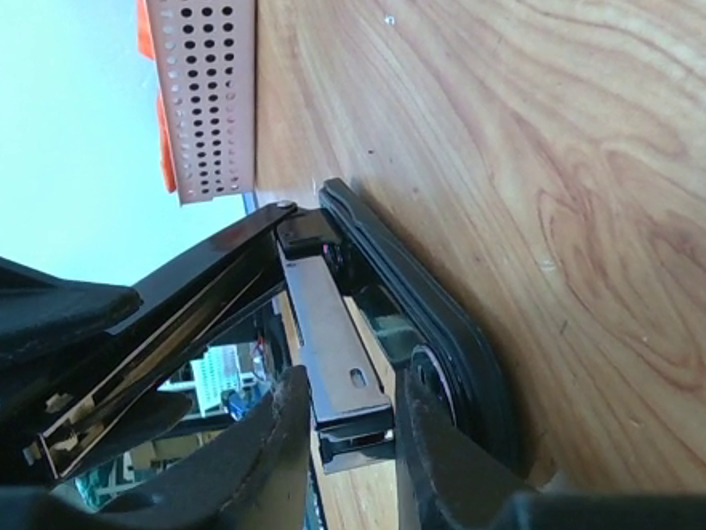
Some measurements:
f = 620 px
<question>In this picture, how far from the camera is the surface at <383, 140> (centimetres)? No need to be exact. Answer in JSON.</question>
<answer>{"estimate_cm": 20}</answer>
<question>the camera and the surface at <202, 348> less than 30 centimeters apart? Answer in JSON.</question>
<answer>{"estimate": true}</answer>
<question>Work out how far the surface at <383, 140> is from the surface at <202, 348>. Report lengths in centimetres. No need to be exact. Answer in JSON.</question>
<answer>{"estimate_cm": 9}</answer>
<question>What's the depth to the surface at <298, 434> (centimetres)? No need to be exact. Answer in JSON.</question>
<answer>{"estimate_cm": 12}</answer>
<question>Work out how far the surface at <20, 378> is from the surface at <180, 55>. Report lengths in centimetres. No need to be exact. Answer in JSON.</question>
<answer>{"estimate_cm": 44}</answer>
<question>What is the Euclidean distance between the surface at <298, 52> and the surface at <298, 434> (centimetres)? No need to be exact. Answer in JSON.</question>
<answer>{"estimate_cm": 27}</answer>
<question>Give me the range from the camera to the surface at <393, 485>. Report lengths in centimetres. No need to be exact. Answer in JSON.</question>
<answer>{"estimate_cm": 24}</answer>
